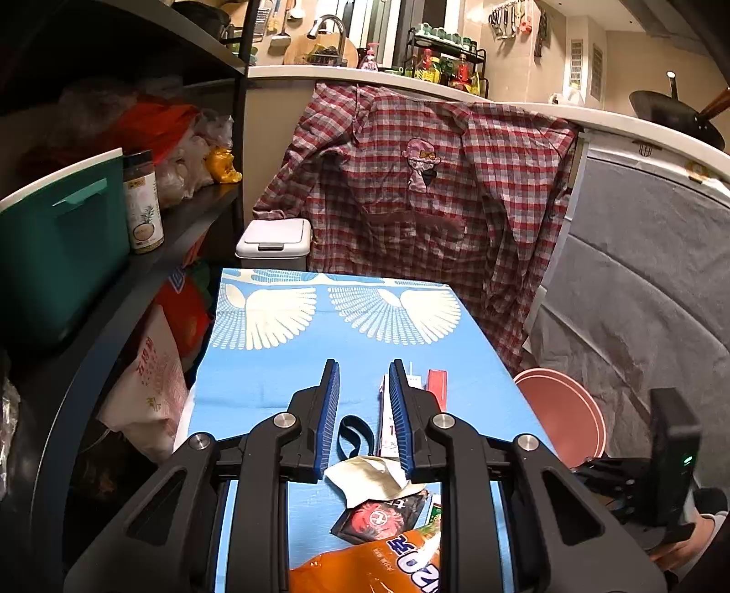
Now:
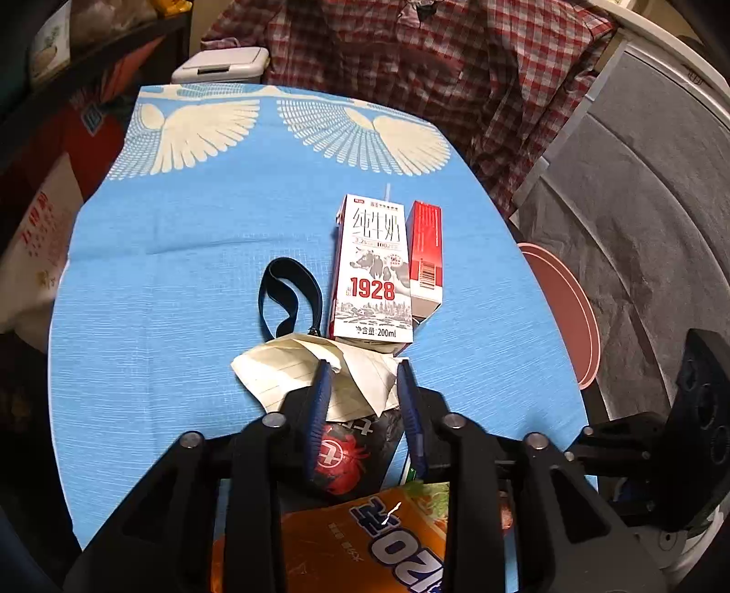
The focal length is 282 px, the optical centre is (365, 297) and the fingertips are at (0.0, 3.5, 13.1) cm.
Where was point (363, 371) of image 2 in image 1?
[397, 471]
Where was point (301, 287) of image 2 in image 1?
[362, 431]
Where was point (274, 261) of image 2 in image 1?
[345, 417]
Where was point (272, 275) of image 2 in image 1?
[344, 425]
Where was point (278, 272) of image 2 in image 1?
[347, 423]
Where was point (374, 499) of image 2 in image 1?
[401, 535]
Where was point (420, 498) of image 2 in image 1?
[428, 534]
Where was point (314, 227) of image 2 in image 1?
[366, 393]
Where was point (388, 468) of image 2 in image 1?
[414, 526]
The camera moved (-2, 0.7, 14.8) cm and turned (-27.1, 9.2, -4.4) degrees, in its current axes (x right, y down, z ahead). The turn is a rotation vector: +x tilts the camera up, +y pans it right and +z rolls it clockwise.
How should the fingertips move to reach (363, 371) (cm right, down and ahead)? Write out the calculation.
In image 1: (397, 471)
Lens distortion: too large to triangulate
Depth by eye ≈ 13.0 cm
Right of the camera = (x − centre x) × depth / focal length = (363 − 365) × 13.0 / 282 = -0.1 cm
Down from the camera = (y − centre y) × depth / focal length = (371 − 297) × 13.0 / 282 = 3.4 cm
Offset = (right, down, depth) − fingertips = (-0.1, 3.4, 13.0) − (0.0, 3.5, 13.1) = (-0.1, -0.1, -0.1) cm
Is that point where the fingertips would close? yes
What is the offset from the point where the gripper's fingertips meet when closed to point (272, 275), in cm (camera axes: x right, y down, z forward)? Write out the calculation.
In image 1: (344, 425)
Lens distortion: too large to triangulate
Depth by eye ≈ 17.4 cm
Right of the camera ≈ -6.0 cm
Down from the camera ≈ -1.4 cm
Offset = (right, down, depth) − fingertips = (-6.0, -1.4, 17.4) − (0.0, 3.5, 13.1) = (-6.0, -4.9, 4.3) cm
Is that point where the fingertips would close? no
